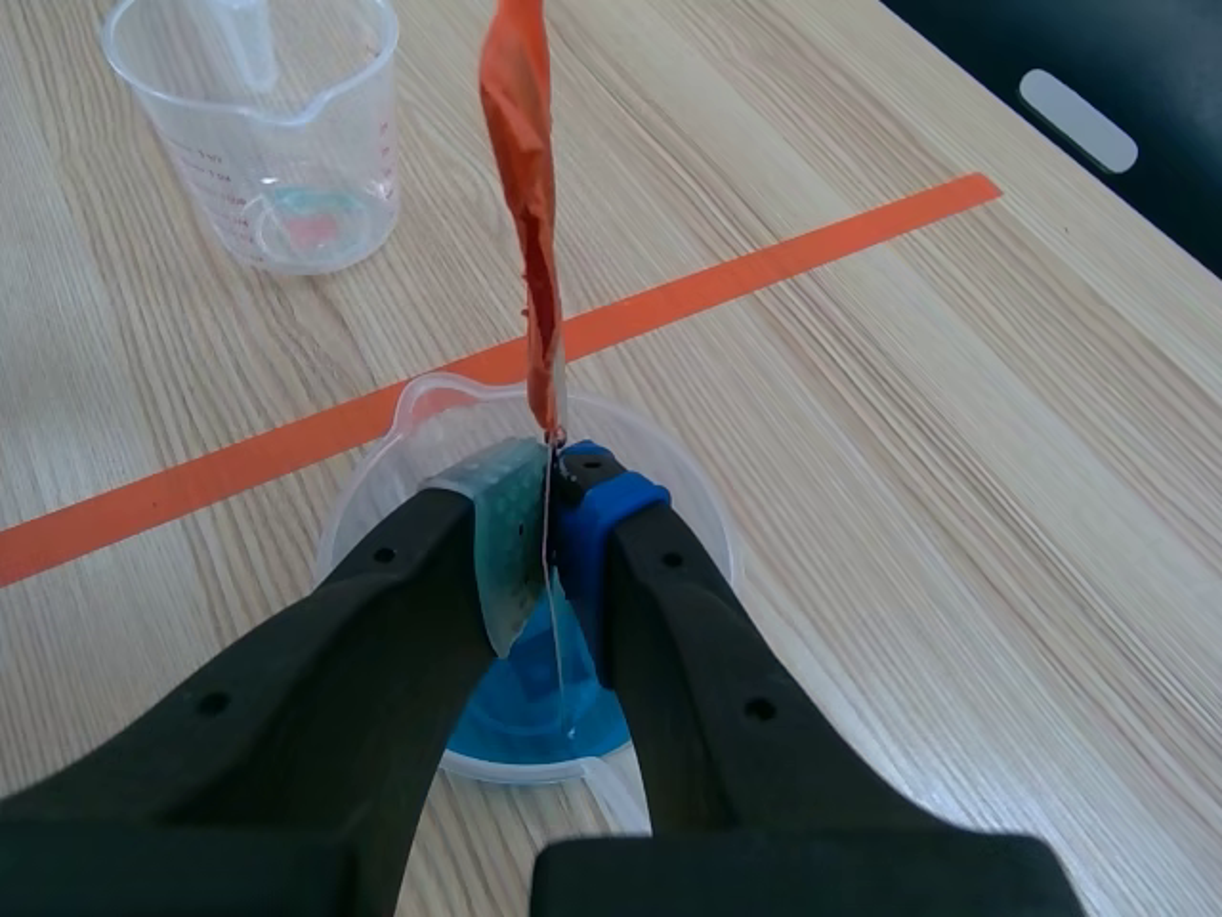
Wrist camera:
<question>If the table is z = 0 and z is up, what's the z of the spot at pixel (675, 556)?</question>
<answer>Roughly 6.3 inches</answer>
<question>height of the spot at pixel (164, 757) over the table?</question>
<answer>Roughly 7.1 inches</answer>
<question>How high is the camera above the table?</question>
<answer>Roughly 9.6 inches</answer>
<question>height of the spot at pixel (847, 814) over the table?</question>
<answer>Roughly 7.3 inches</answer>
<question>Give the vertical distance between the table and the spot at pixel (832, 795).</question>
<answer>Roughly 7.2 inches</answer>
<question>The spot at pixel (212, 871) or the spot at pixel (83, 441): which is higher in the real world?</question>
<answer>The spot at pixel (212, 871)</answer>
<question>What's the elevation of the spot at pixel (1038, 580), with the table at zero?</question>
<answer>Roughly 0.0 inches</answer>
